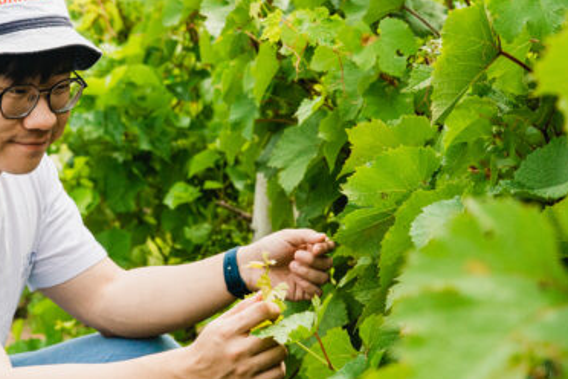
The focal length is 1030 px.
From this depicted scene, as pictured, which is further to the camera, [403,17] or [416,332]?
[403,17]

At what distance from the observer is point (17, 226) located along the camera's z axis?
2594mm

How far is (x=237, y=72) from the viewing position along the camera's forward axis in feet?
8.28

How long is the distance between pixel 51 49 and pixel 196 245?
151cm

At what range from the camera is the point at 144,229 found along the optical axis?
3.76 metres

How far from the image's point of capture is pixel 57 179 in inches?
112

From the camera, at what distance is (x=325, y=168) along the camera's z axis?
224cm

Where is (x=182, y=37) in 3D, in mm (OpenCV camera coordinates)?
(-355, -529, 3599)

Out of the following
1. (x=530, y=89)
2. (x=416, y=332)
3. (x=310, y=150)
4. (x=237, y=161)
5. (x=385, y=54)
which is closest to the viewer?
(x=416, y=332)

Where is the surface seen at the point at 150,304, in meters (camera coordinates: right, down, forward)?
(-0.34, 0.29, 2.59)

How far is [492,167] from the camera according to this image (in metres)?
1.53

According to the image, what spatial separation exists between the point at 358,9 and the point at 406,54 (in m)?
0.26

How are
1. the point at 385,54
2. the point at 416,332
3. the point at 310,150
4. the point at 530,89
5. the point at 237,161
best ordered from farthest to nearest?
1. the point at 237,161
2. the point at 310,150
3. the point at 385,54
4. the point at 530,89
5. the point at 416,332

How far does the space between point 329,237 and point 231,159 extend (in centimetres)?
71

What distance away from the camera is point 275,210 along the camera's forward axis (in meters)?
2.51

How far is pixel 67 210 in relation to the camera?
9.20 feet

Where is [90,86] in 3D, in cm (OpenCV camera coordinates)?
(-63, -34, 335)

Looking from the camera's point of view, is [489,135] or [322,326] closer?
[489,135]

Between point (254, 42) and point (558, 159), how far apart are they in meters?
1.32

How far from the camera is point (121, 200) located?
3.61 meters

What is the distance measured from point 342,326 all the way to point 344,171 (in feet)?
1.06

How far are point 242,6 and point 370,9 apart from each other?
0.63 meters
